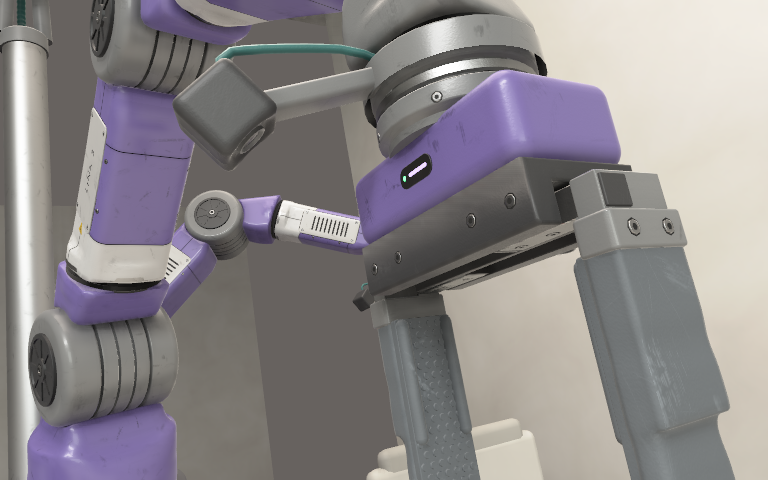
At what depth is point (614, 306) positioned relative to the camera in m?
0.147

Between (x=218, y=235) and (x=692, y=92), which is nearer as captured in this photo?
(x=218, y=235)

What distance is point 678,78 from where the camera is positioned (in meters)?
1.232

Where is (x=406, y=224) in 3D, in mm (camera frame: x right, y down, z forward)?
(8, -6, 209)

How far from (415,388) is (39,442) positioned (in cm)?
48.2

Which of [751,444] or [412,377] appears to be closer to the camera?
[412,377]

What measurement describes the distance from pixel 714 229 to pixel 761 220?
90 mm

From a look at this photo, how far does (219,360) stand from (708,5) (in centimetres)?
408.8

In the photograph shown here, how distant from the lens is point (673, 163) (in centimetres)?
124.5

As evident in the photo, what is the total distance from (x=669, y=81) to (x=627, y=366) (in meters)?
1.291

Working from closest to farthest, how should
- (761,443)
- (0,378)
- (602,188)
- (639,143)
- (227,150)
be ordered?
1. (602,188)
2. (227,150)
3. (761,443)
4. (639,143)
5. (0,378)

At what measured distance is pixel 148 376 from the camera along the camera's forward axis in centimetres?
56.2

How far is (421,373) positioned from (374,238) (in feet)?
0.191

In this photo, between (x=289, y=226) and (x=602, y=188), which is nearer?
(x=602, y=188)

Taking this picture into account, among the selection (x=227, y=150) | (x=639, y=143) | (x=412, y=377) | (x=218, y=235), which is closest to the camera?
(x=227, y=150)

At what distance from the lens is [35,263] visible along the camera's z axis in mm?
709

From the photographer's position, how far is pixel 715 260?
1.174 meters

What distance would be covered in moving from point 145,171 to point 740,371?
115.2 centimetres

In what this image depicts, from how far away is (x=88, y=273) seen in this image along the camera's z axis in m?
0.506

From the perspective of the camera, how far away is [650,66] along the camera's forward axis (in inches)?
50.65

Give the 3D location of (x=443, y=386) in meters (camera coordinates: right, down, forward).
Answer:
(0.024, 0.060, 0.239)

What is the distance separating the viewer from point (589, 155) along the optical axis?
0.580 ft

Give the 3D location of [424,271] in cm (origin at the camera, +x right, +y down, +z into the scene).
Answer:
(1.4, 1.1, 20.1)
